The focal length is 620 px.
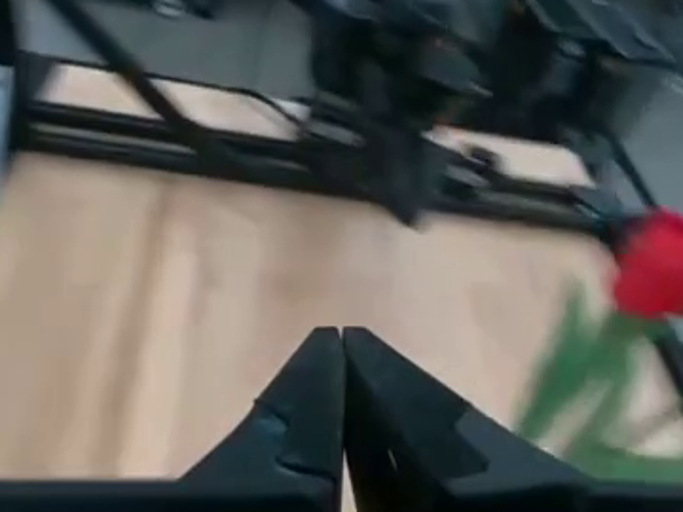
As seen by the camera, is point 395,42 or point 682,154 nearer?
point 395,42

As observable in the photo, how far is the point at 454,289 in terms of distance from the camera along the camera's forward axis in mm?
681

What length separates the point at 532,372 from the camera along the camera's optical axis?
2.064ft

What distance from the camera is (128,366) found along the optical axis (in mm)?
516

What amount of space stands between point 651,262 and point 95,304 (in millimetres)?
457

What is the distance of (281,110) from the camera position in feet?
2.639

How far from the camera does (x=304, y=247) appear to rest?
2.190 feet

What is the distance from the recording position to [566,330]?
0.312 m

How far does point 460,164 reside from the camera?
82.4 cm

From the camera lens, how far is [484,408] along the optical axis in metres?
0.584

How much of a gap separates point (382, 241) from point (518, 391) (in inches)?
8.45

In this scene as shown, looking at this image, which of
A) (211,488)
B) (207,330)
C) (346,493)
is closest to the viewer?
(211,488)

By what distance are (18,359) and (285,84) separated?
2.113 metres

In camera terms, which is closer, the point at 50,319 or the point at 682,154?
the point at 50,319

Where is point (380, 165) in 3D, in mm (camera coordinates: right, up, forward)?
(30, 74, 511)

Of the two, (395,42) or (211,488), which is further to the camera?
(395,42)

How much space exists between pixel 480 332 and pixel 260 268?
235mm

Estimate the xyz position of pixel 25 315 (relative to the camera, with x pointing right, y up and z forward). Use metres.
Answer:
(-0.282, -0.053, 0.523)

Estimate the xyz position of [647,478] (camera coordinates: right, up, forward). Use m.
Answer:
(0.127, -0.093, 0.271)

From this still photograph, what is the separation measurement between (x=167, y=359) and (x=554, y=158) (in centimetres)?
62.9

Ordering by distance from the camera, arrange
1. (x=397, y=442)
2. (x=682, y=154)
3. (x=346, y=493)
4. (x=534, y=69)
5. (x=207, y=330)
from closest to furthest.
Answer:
(x=397, y=442) < (x=346, y=493) < (x=207, y=330) < (x=534, y=69) < (x=682, y=154)

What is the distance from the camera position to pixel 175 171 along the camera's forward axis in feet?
2.280

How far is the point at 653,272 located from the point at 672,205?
255.0 centimetres
